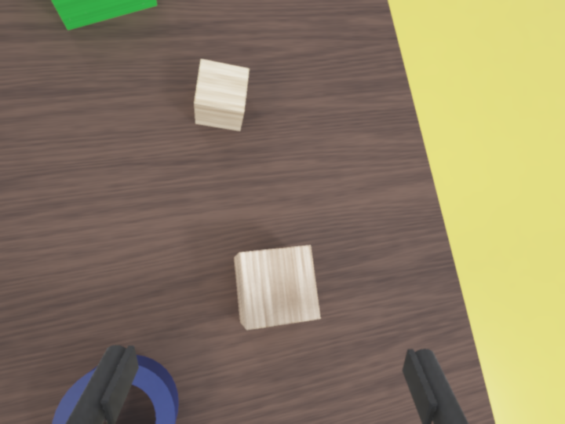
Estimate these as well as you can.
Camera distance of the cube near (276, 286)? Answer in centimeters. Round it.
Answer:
That's 16 centimetres.
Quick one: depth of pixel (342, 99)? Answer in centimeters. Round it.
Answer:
22 centimetres or so.
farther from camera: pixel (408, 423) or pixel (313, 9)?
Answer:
Pixel (313, 9).
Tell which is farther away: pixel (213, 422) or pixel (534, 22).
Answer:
Pixel (534, 22) is further.
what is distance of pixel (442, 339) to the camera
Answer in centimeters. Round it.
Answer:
Its depth is about 20 centimetres.
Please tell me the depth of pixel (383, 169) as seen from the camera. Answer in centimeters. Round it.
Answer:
Depth: 22 centimetres.
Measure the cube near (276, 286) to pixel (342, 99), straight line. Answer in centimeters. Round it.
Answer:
approx 13 centimetres
